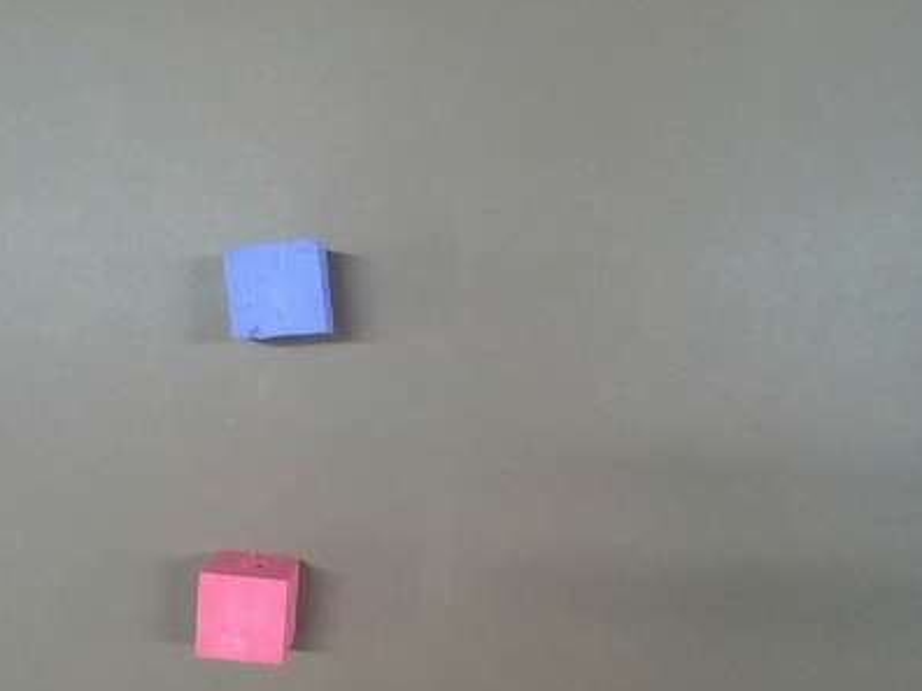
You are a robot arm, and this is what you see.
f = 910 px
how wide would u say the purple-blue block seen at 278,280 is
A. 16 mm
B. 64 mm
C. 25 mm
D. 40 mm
B. 64 mm
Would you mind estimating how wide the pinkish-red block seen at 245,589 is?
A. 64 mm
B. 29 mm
A. 64 mm
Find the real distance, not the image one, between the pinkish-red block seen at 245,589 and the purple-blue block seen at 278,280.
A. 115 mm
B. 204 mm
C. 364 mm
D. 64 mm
B. 204 mm
